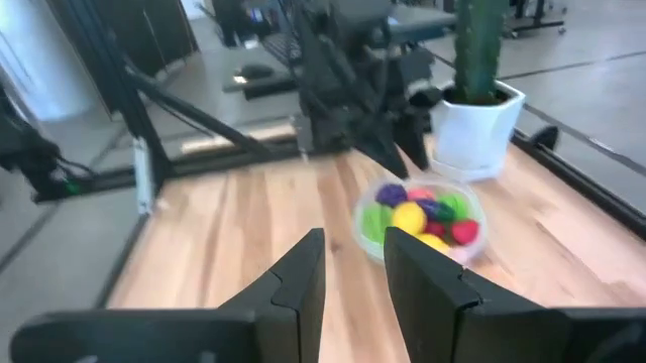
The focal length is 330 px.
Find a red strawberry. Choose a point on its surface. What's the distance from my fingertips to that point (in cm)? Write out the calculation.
Where the fingertips would meet: at (356, 238), depth ≈ 10.9 cm
Red strawberry: at (465, 228), depth ≈ 40.6 cm
Forward = object depth - fingertip depth = 40.6 - 10.9 = 29.7 cm
Right of the fingertips ≈ 16.6 cm
Down from the fingertips ≈ 3.8 cm
Straight-line distance = √(forward² + right² + down²) = √(29.7² + 16.6² + 3.8²) = 34.2 cm
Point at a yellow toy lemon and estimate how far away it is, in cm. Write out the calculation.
Position in the image: (409, 217)
Opposite edges: (394, 209), (425, 224)
Apparent size = √((425 - 394)² + (224 - 209)²) = 34 px
Actual size ≈ 4.4 cm
Depth = focal length × actual size / apparent size = 330 × 4.4 / 34 = 42.7 cm
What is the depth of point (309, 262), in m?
0.078
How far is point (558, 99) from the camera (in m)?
2.648
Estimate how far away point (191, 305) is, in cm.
43.4
